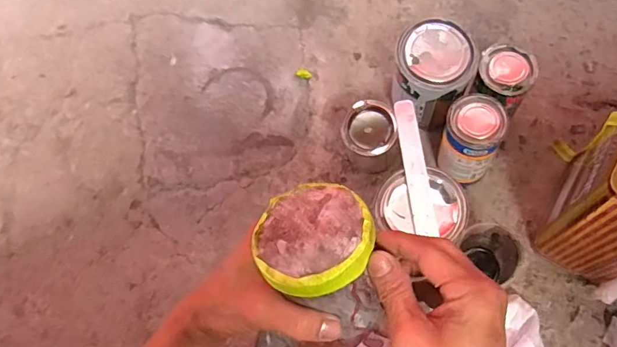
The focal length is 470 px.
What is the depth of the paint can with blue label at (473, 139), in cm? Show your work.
Opposite edges: (493, 98), (456, 182)
Actual size ≈ 12.2 cm
Size in pixels = √((493 - 456)² + (182 - 98)²) = 92 px
Distance = focal length · actual size / size in pixels = 470 · 12.2 / 92 = 62.3 cm
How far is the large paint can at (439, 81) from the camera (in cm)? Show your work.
Opposite edges: (432, 18), (432, 132)
Actual size ≈ 15.9 cm
Size in pixels = 132 - 18 = 114 px
Distance = focal length · actual size / size in pixels = 470 · 15.9 / 114 = 65.6 cm
